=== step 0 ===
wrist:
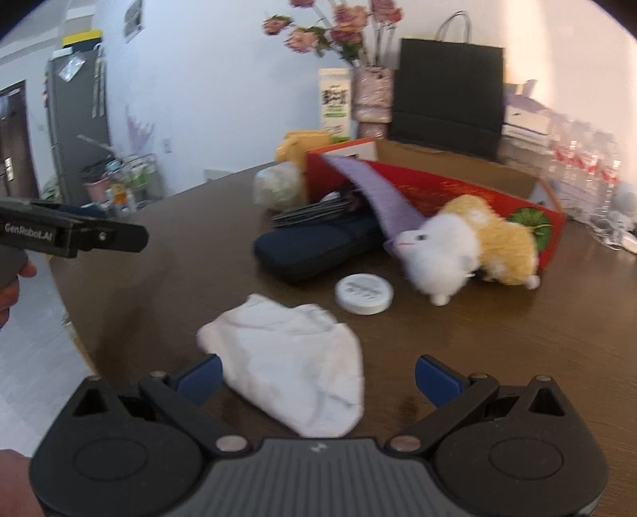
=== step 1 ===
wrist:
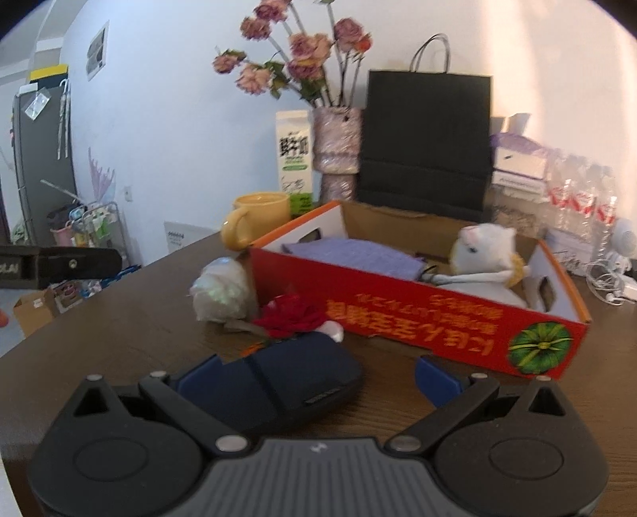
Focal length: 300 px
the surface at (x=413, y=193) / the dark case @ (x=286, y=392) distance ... 489 mm
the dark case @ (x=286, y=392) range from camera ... 185 mm
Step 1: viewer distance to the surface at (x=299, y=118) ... 561 mm
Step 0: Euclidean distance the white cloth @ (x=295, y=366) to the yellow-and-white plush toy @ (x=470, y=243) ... 163 mm
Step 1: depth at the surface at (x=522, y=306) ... 246 mm
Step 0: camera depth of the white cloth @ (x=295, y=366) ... 164 mm
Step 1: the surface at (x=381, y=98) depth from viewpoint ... 493 mm
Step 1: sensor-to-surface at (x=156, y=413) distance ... 69 mm
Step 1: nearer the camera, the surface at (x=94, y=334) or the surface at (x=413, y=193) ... the surface at (x=94, y=334)
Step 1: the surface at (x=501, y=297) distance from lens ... 258 mm
